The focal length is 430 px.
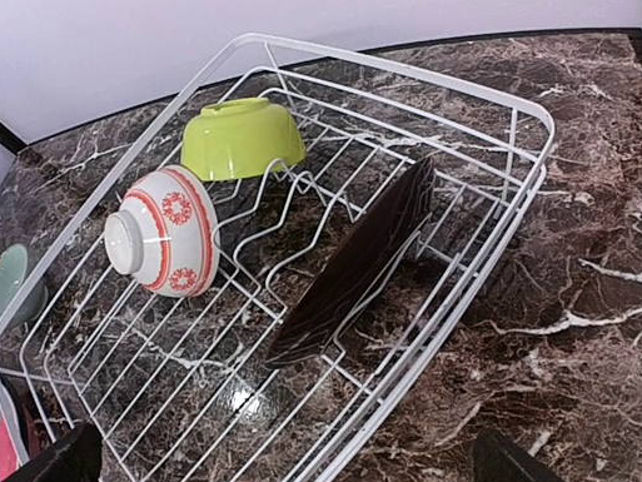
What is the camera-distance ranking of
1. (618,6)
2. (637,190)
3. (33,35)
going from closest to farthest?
(637,190)
(618,6)
(33,35)

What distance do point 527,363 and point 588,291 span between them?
0.235 feet

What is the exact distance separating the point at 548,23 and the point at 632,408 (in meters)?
0.421

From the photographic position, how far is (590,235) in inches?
11.42

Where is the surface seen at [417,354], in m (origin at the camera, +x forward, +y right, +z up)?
(0.301, 0.071, -0.083)

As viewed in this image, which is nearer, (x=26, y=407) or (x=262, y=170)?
(x=262, y=170)

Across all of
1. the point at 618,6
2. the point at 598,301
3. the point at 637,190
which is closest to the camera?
the point at 598,301

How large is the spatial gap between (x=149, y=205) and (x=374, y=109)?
0.818 feet

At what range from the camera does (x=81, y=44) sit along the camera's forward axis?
1.792 feet

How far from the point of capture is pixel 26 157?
737 millimetres

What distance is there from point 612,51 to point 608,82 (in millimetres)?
52

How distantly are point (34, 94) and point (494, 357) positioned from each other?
0.849 metres

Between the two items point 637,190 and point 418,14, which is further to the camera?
point 418,14

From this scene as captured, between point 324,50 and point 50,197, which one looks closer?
point 324,50

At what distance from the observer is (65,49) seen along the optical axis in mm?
556

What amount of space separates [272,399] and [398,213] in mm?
194

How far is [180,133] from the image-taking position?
1.766 ft

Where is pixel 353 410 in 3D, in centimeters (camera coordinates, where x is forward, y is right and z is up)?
(29.6, 2.5, -12.2)

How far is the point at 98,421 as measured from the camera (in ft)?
1.196

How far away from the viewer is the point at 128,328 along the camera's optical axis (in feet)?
1.238

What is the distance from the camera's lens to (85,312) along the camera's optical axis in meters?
0.445

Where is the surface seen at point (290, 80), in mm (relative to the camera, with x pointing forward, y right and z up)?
(504, -35, 198)

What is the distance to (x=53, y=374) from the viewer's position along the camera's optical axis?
1.372 ft
